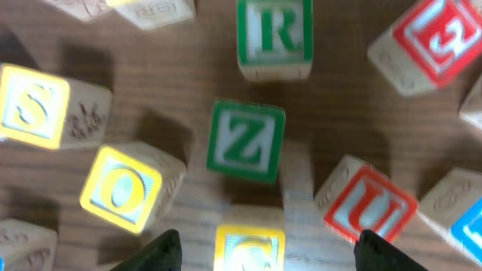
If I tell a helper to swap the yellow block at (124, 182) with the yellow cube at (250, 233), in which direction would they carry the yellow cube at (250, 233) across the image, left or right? left
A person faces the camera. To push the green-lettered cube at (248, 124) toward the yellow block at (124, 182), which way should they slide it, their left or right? right
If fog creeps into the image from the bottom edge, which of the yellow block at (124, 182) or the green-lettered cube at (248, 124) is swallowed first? the yellow block
